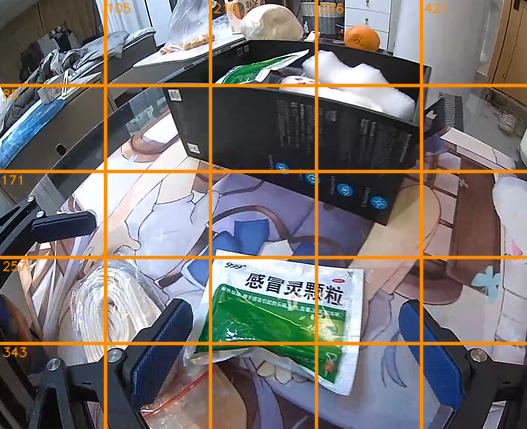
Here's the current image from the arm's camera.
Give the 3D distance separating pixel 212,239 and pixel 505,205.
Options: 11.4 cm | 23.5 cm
23.5 cm
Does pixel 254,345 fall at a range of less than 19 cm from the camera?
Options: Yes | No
Yes
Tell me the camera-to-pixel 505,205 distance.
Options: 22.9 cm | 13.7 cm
13.7 cm
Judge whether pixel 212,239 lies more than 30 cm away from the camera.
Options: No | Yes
No
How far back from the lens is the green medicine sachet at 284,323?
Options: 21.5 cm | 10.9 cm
10.9 cm
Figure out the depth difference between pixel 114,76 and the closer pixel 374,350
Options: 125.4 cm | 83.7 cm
125.4 cm
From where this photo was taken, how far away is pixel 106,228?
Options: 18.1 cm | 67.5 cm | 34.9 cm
18.1 cm
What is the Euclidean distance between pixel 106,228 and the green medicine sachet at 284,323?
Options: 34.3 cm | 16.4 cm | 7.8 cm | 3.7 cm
16.4 cm
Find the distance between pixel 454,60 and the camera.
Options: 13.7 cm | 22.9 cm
22.9 cm
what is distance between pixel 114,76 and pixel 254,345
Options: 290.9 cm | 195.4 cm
195.4 cm
